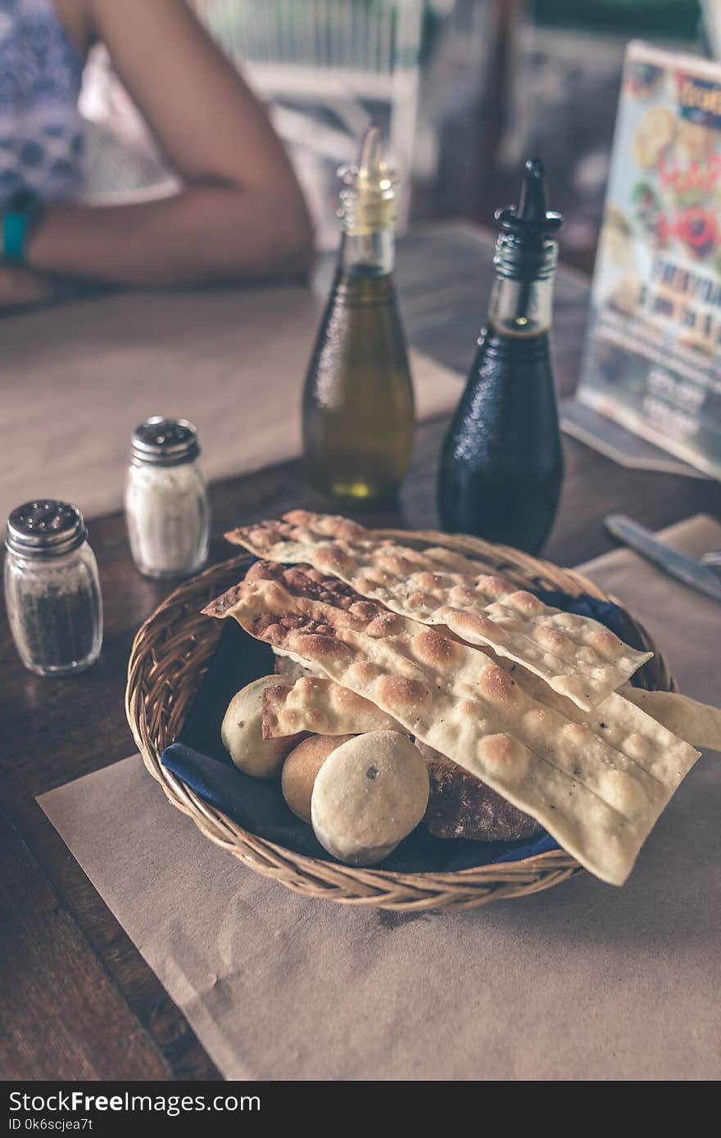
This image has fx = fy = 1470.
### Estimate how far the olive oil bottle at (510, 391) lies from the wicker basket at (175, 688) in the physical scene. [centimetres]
About 22.4 centimetres

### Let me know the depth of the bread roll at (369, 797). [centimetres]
About 57.2 centimetres

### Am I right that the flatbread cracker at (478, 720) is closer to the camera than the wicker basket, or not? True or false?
True

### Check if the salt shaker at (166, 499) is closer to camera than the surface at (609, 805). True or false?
False

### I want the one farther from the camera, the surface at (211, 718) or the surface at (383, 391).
The surface at (383, 391)

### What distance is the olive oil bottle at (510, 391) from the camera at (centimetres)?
About 73.6 centimetres

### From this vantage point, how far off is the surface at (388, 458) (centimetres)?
About 82.5 centimetres

